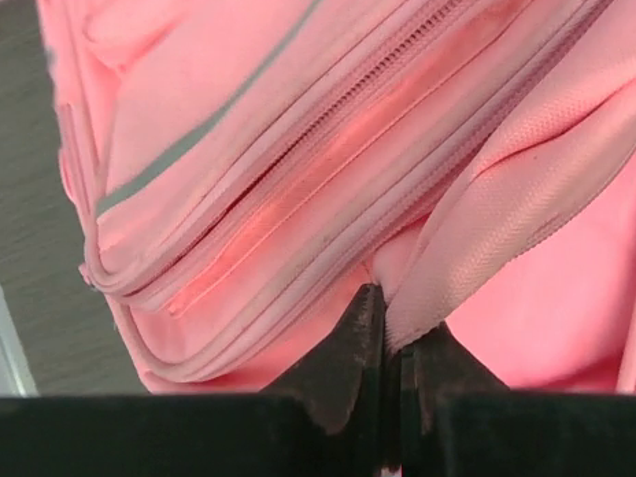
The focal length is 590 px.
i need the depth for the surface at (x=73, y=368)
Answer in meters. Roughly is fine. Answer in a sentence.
The camera is separated from the surface at (x=73, y=368) by 0.51 m.
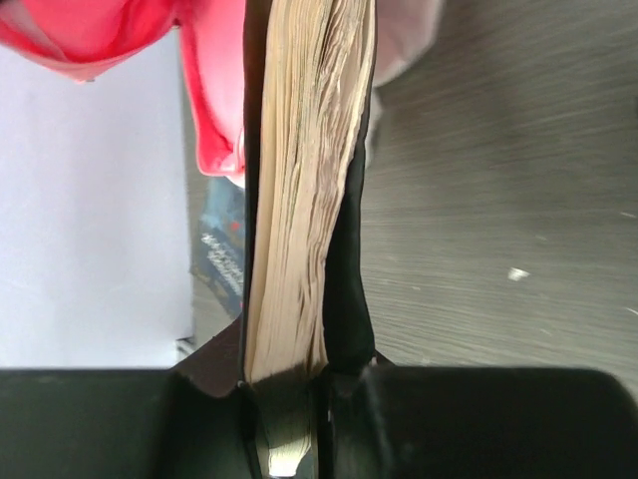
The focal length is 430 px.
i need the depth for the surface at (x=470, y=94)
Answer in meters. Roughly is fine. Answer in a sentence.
The camera is separated from the surface at (x=470, y=94) by 0.29 m.
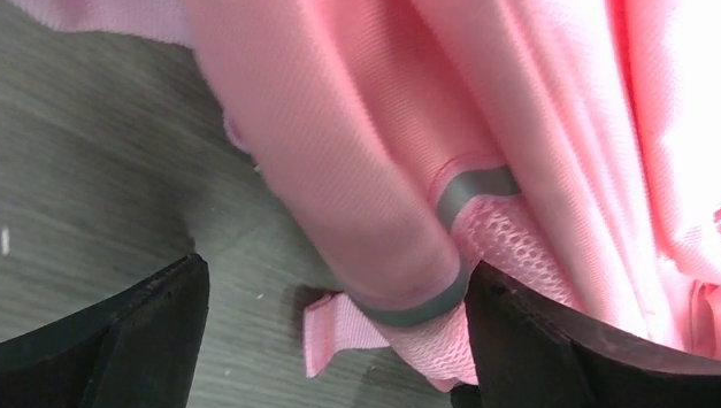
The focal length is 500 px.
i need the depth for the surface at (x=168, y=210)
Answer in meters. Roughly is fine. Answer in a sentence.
The camera is separated from the surface at (x=168, y=210) by 0.14 m.
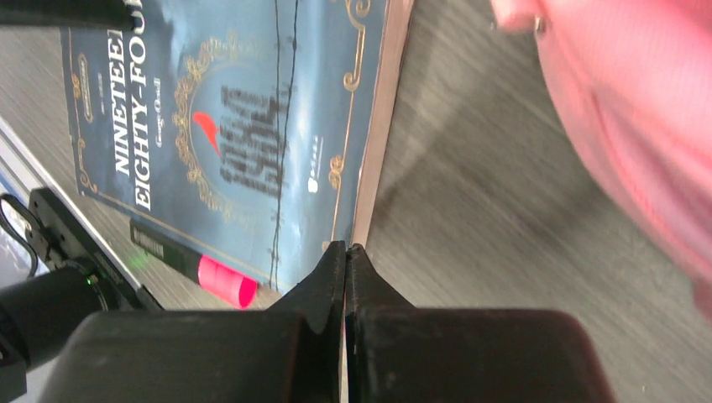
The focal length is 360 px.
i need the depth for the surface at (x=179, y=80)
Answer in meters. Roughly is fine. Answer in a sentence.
The camera is separated from the surface at (x=179, y=80) by 0.18 m.
